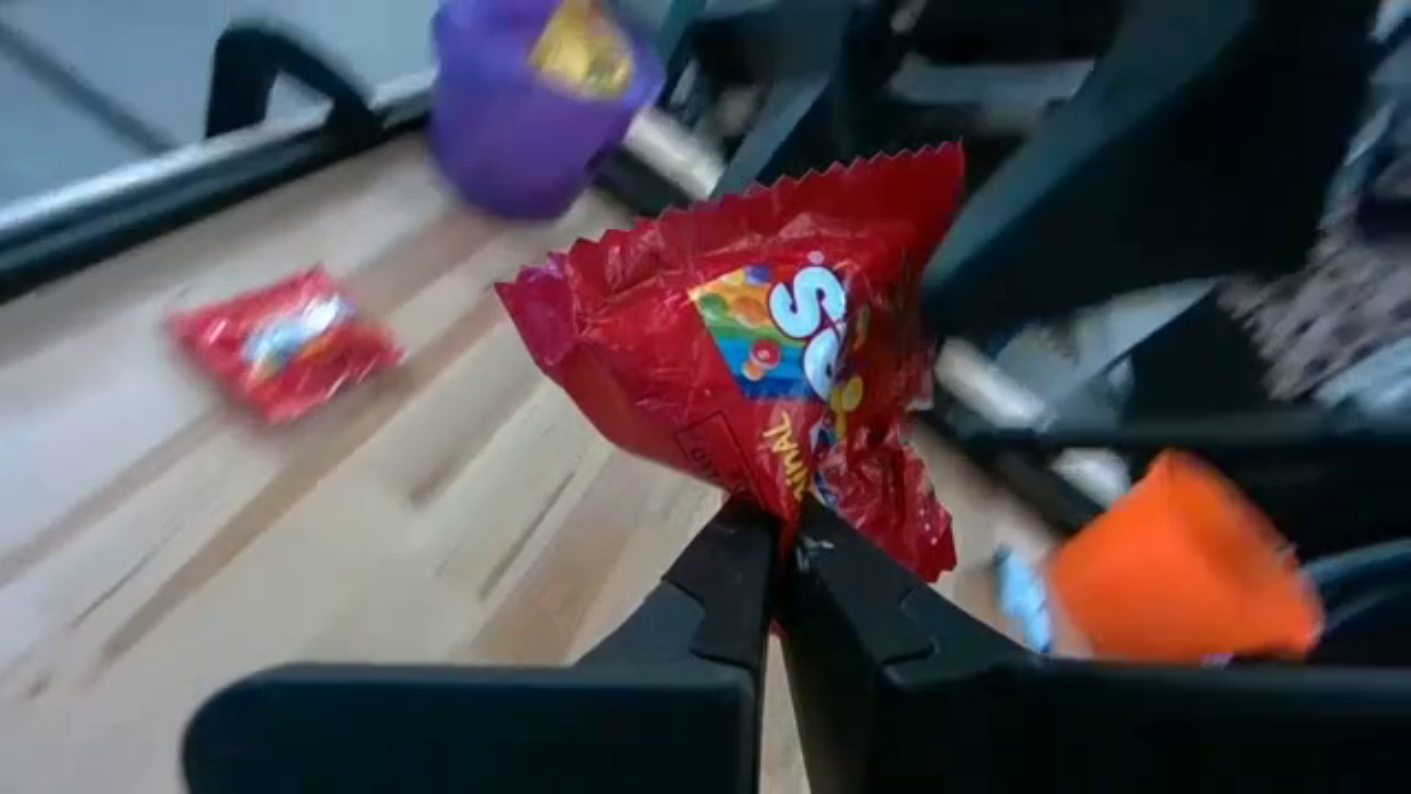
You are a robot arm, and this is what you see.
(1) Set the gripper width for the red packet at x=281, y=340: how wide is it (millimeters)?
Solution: 74 millimeters.
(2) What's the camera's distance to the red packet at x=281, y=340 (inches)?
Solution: 13.2 inches.
